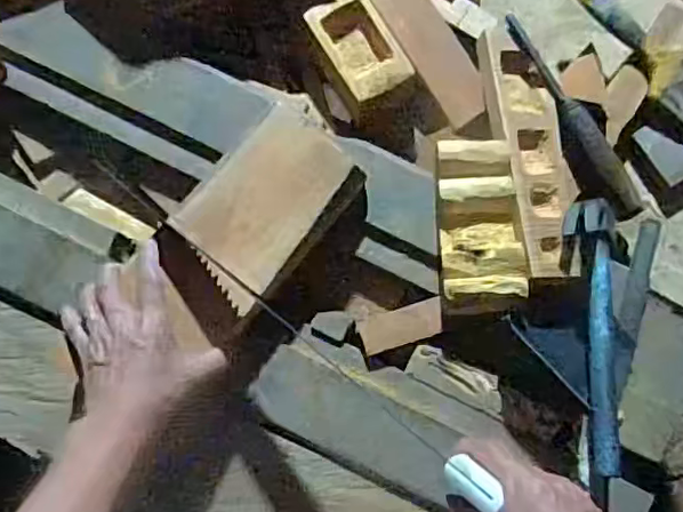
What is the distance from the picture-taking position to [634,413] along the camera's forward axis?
55.2 cm

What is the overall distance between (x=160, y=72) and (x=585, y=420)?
495mm

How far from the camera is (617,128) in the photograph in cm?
62.1

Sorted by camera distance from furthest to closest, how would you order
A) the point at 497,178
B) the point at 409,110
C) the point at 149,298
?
the point at 409,110, the point at 497,178, the point at 149,298

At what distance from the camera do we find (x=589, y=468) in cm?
52.1

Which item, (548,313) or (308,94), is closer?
(548,313)

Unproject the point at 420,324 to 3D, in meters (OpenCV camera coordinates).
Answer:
(0.072, 0.061, 0.567)

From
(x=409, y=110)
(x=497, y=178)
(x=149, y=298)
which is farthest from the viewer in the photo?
(x=409, y=110)

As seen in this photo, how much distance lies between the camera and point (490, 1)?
0.68m

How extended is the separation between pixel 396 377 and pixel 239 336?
0.471ft

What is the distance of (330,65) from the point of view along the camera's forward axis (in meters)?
0.64

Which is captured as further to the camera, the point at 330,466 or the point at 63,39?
the point at 63,39

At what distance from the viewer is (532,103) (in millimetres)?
613

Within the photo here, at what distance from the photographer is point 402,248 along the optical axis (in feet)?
1.97

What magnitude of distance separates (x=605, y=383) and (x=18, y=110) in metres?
0.61

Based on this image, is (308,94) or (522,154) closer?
(522,154)

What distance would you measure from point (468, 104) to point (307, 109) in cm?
15.9

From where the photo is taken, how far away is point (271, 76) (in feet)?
2.17

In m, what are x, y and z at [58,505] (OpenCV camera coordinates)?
(-0.167, 0.150, 0.394)

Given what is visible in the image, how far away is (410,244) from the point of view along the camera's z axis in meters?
0.60

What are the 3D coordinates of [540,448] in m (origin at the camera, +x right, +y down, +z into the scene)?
(0.176, 0.170, 0.541)

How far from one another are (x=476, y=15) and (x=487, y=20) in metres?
0.01

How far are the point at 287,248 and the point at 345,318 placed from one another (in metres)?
0.09
